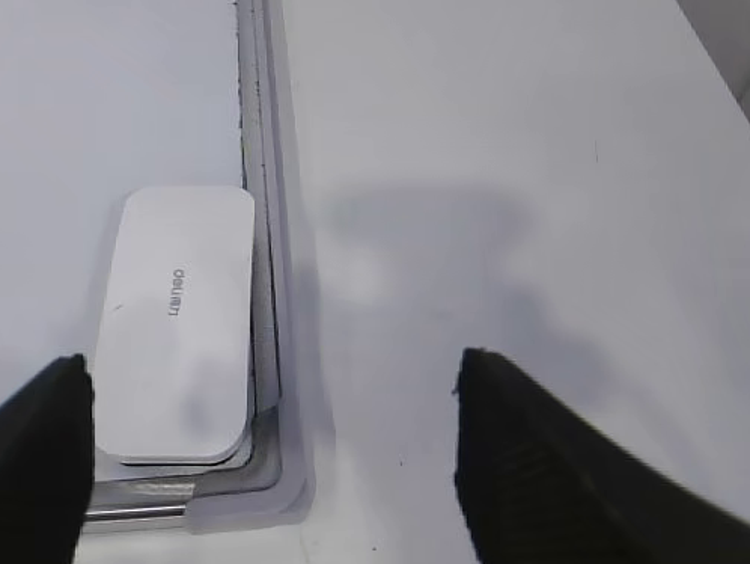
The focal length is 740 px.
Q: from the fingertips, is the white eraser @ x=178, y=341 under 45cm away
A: yes
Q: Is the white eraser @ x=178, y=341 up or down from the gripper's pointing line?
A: down
